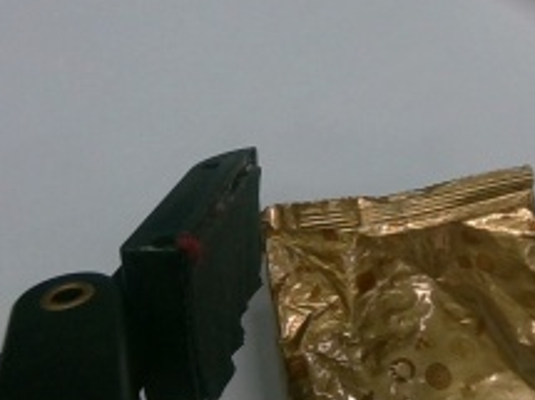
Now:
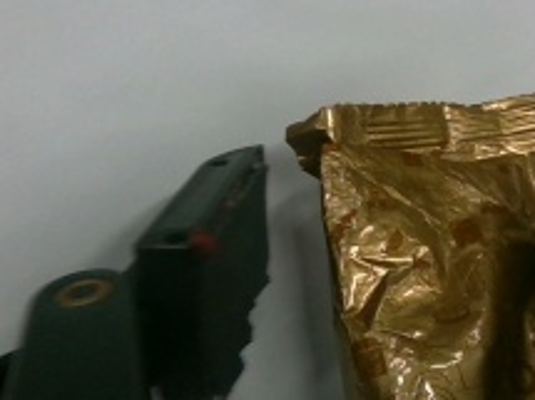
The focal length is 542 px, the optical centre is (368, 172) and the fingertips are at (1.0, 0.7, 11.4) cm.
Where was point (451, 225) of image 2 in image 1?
[356, 279]
